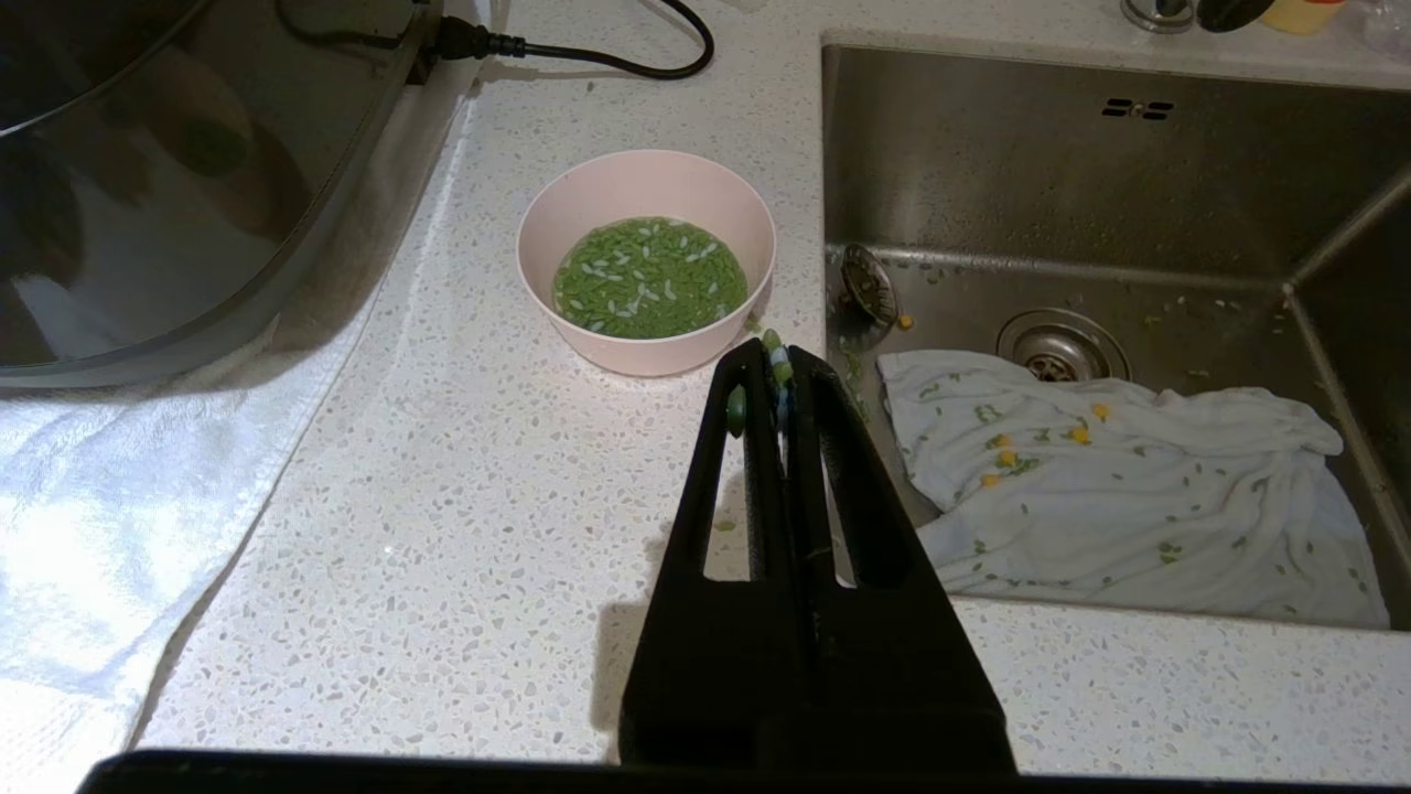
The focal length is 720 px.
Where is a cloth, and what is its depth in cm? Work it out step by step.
Position in the image: (1123, 484)
Edge pixels: (904, 468), (1352, 506)
Size in pixels = sqrt((1352 - 904)**2 + (506 - 468)**2) = 450 px
Real size ~ 35.9 cm
Distance from the camera = focal length * real size / size in pixels = 720 * 35.9 / 450 = 57.4 cm
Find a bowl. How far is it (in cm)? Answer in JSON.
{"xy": [652, 355], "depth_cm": 31.5}
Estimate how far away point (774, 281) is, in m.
0.379
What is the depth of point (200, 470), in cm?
31.2
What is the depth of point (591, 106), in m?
0.452
